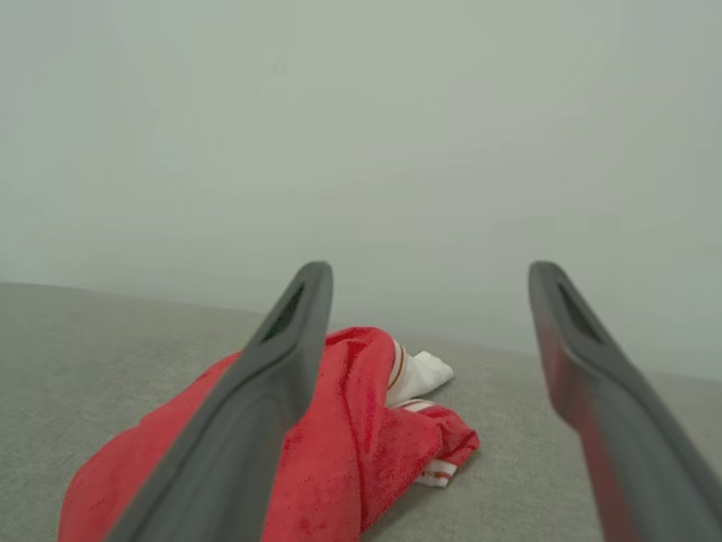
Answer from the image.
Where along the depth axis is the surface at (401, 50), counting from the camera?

I'd estimate 56.9 centimetres.

